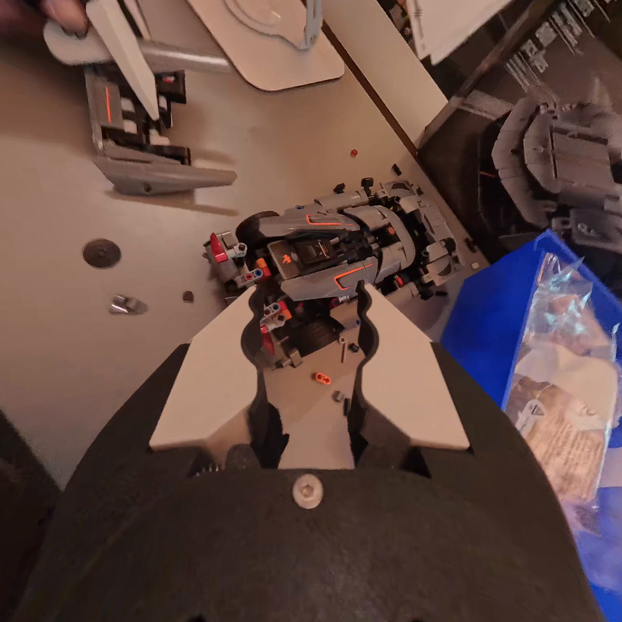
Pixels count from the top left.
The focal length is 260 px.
Operator: Estimate the distance from the camera to the surface at column 548, row 365. I need it in cm. A rough figure will do. Tell me briefly.
Robot: 21 cm from the camera.
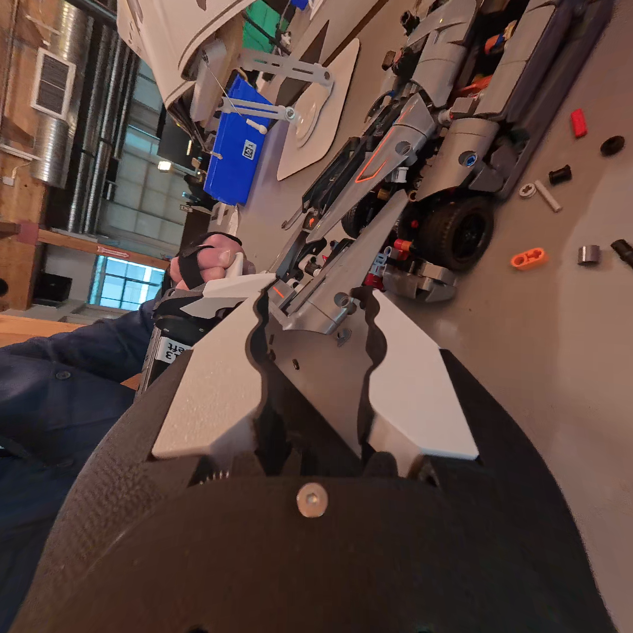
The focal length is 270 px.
Operator: Estimate the distance from the camera to the surface at column 244, row 59. I need it in cm. A rough figure will do. Tell me briefly.
Robot: 34 cm from the camera.
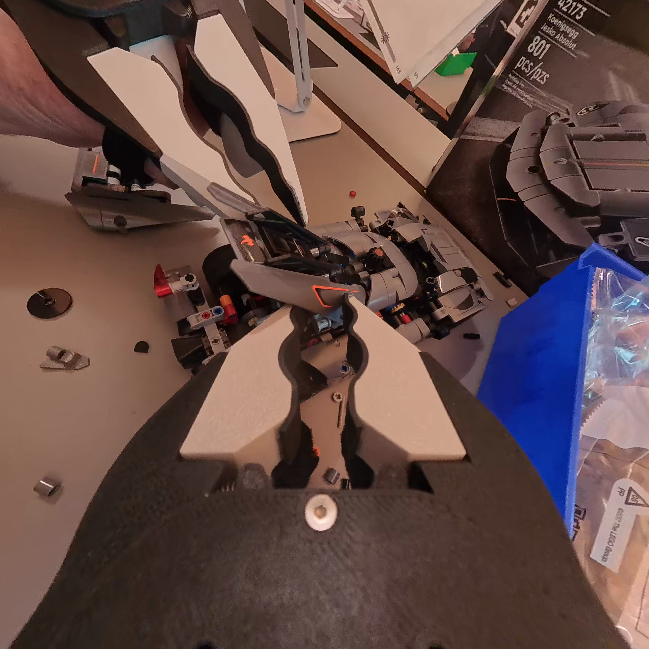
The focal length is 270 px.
Operator: Estimate the distance from the camera to the surface at column 86, row 562. I need it in cm. A rough figure will do. Tell me briefly.
Robot: 5 cm from the camera.
